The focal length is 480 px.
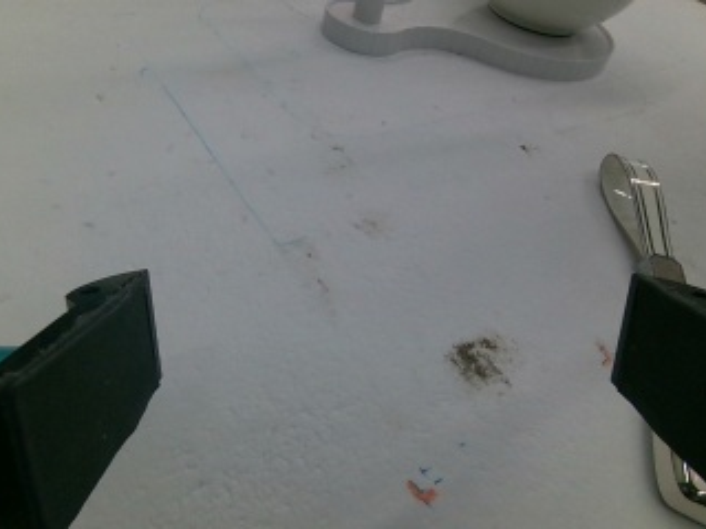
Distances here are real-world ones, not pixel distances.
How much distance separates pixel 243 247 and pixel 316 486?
95 millimetres

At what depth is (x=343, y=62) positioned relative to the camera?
313mm

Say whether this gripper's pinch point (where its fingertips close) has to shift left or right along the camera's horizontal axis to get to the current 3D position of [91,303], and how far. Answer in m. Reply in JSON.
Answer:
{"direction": "left", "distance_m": 0.048}

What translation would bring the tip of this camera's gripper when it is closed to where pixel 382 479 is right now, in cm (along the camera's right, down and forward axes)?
(0.3, 5.7, 3.1)

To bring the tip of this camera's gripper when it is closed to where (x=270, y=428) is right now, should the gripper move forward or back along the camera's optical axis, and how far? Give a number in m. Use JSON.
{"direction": "forward", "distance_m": 0.034}

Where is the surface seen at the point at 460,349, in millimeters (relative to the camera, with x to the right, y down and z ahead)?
(40, 32, 182)

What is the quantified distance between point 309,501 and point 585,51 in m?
0.386

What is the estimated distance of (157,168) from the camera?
0.212 meters

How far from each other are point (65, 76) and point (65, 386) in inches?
9.55

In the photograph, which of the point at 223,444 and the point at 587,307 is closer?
the point at 223,444

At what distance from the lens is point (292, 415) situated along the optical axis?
0.498 feet

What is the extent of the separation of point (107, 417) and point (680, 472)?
0.575 feet

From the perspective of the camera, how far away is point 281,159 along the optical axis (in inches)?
9.21

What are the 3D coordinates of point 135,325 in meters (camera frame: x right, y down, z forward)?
(-0.039, 0.011, 0.084)

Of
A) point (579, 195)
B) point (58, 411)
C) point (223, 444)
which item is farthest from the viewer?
point (579, 195)

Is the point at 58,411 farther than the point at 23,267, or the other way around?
the point at 23,267

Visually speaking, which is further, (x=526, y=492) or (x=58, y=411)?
(x=526, y=492)

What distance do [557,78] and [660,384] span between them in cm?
33.0

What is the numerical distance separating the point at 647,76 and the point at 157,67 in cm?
39.2

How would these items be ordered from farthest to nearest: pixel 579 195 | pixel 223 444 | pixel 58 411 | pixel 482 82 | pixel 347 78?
pixel 482 82 → pixel 347 78 → pixel 579 195 → pixel 223 444 → pixel 58 411

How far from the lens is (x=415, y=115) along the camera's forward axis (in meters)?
0.287

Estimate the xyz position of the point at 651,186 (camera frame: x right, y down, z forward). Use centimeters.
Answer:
(15.2, -4.0, 24.7)

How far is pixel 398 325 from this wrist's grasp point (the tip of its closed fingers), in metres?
0.072

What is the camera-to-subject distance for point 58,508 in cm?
5.9

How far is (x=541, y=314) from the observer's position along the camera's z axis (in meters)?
0.203

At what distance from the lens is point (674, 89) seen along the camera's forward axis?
1.324 ft

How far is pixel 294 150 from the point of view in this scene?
24.0 centimetres
